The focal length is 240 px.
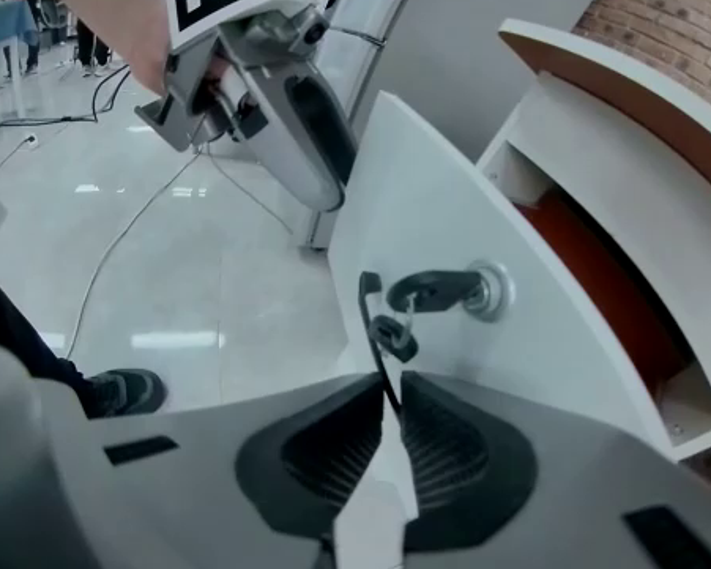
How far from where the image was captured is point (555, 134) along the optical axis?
0.413 ft

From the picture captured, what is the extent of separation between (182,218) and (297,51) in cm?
88.8

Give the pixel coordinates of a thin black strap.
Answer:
[369,284]

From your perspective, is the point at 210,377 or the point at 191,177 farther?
the point at 191,177

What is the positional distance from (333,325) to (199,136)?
64.9cm

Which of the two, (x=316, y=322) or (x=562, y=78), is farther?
(x=316, y=322)

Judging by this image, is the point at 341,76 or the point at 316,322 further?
the point at 316,322

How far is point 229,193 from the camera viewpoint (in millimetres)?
925

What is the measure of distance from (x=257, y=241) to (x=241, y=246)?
0.06 m

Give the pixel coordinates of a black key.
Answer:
[434,293]

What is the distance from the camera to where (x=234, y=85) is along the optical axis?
103mm

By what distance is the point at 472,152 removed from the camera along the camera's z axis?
65.3cm

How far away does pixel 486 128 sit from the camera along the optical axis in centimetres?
57.7

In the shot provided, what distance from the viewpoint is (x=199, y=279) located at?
0.69 meters

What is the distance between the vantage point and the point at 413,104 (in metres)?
0.49

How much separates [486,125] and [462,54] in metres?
0.26

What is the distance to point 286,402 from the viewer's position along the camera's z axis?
8.8 cm

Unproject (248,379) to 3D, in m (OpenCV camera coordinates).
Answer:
(-0.281, 0.247, 0.597)

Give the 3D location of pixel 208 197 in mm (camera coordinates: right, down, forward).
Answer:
(-606, -332, 871)
